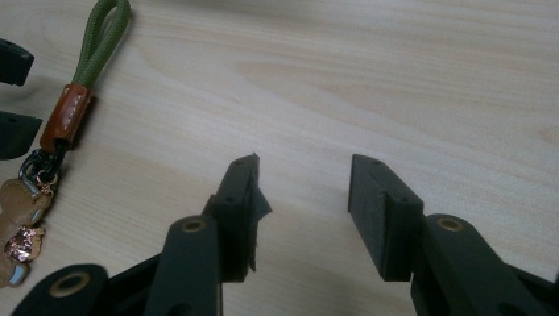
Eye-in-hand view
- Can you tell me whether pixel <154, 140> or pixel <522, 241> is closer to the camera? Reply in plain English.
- Pixel <522, 241> is closer to the camera.
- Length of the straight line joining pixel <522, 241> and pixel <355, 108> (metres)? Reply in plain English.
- It comes to 0.086 metres.
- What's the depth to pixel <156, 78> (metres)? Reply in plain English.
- 0.167 metres.
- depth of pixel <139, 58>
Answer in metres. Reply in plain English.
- The camera is 0.173 metres from pixel <139, 58>.
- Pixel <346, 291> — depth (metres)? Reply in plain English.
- Its depth is about 0.118 metres.
